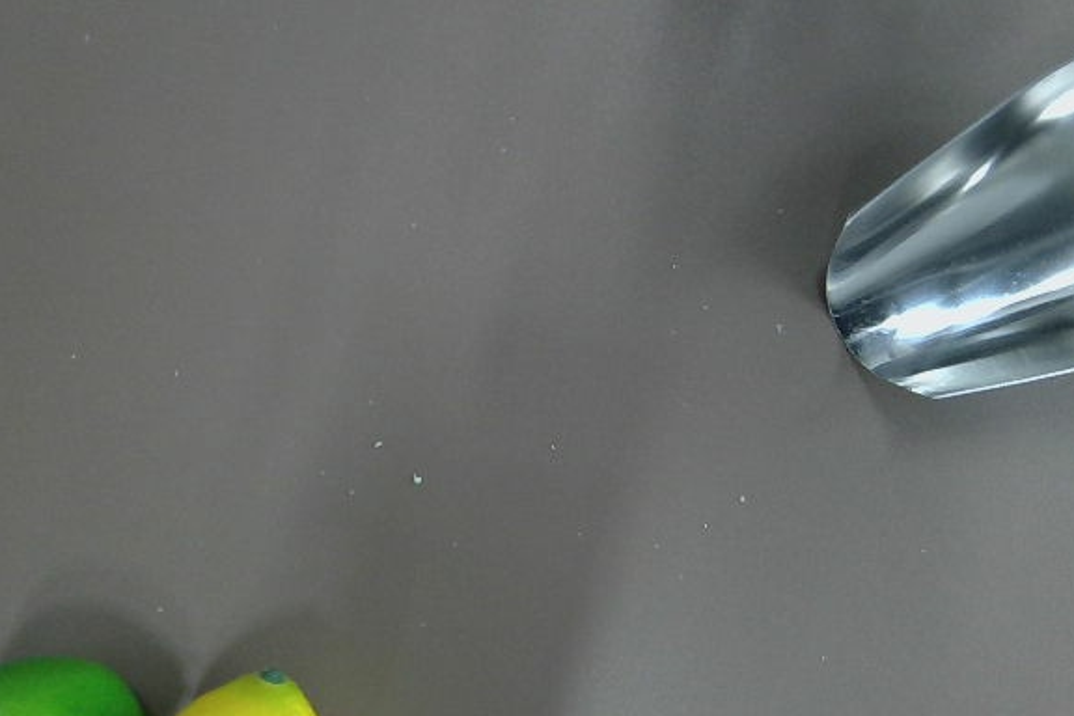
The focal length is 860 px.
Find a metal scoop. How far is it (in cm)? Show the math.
Position in the image: (1000, 267)
Edges: (981, 120), (1038, 377)
Apparent size = sqrt((1038 - 981)^2 + (377 - 120)^2) = 263 px
Physical size: about 9.1 cm
Distance = focal length * physical size / apparent size = 860 * 9.1 / 263 = 29.8 cm
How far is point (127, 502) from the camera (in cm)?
32.8
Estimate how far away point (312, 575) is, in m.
0.321
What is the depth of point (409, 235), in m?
0.327
